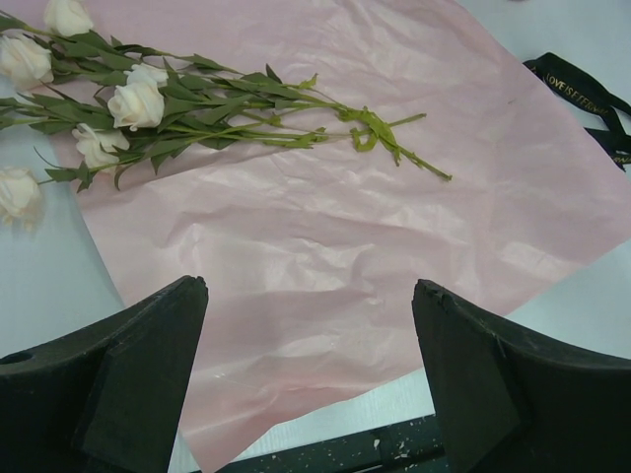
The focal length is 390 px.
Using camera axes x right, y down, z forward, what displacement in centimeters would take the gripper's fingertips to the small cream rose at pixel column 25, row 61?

(-24.0, -16.6, 17.1)

